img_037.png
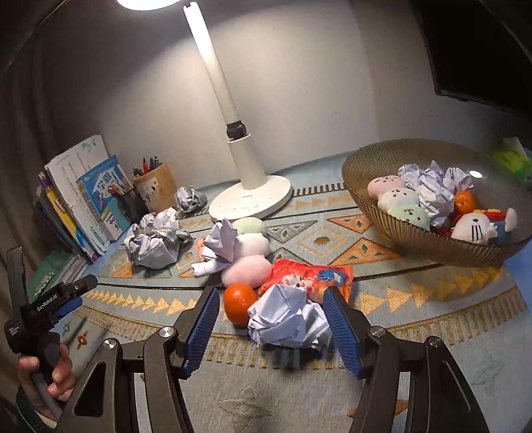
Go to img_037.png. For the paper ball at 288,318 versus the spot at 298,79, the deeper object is the spot at 298,79.
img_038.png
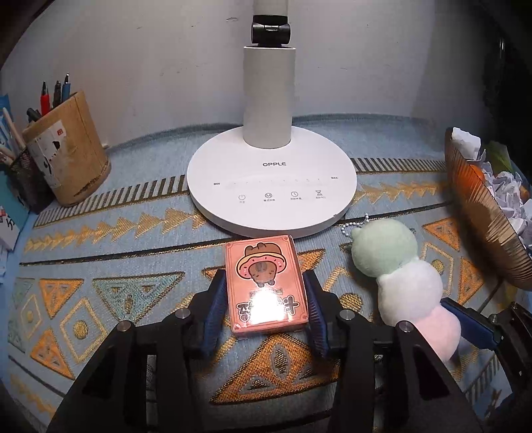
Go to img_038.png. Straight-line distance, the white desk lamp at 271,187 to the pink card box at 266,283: 8.0 cm.
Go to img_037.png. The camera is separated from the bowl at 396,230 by 14.5 cm.
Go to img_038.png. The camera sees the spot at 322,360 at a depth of 9.7 cm.
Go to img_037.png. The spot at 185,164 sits 48.9 cm from the camera.
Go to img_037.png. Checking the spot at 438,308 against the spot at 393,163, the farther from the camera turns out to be the spot at 393,163.
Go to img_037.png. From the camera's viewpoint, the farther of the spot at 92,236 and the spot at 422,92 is the spot at 92,236.
